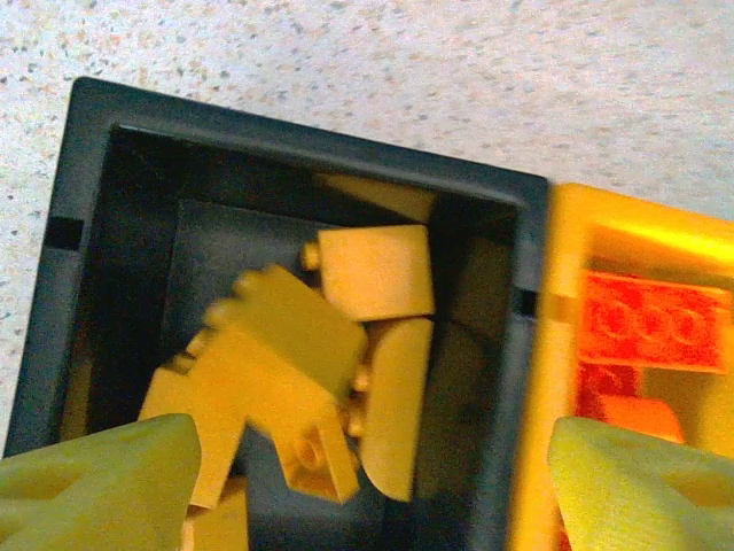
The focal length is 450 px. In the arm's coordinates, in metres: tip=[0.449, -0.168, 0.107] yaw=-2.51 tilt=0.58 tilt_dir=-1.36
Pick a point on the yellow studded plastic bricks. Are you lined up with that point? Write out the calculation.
Yellow studded plastic bricks: at (281, 367)
Going straight down, the gripper lands at: (340, 399)
Offset right in the image ≈ -0.017 m
Offset up in the image ≈ 0.009 m
Image right, in the arm's axes = (cos(yaw), sin(yaw)) = (cos(-2.51), sin(-2.51)) = (-0.807, -0.590)
Image up, in the arm's axes = (-sin(yaw), cos(yaw)) = (0.590, -0.807)
Move = offset right × image right + offset up × image up = -0.017 × (-0.807, -0.590) + 0.009 × (0.590, -0.807) = (0.019, 0.003) m
New position = tip + move = (0.449, -0.168) + (0.019, 0.003) = (0.468, -0.165) m
Length of the move = √(0.019² + 0.003²) = 0.019 m
Lined up (within 0.02 m)? 0.019 < 0.02, so yes
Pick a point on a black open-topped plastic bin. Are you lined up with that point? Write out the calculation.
Black open-topped plastic bin: at (311, 161)
Going straight down, the gripper lands at: (340, 399)
Offset right in the image ≈ -0.012 m
Offset up in the image ≈ 0.062 m
Image right, in the arm's axes = (cos(yaw), sin(yaw)) = (cos(-2.51), sin(-2.51)) = (-0.807, -0.590)
Image up, in the arm's axes = (-sin(yaw), cos(yaw)) = (0.590, -0.807)
Move = offset right × image right + offset up × image up = -0.012 × (-0.807, -0.590) + 0.062 × (0.590, -0.807) = (0.046, -0.043) m
New position = tip + move = (0.449, -0.168) + (0.046, -0.043) = (0.495, -0.211) m
Length of the move = √(0.046² + (-0.043)²) = 0.063 m
Lined up (within 0.02 m)? 0.063 ≥ 0.02, so no
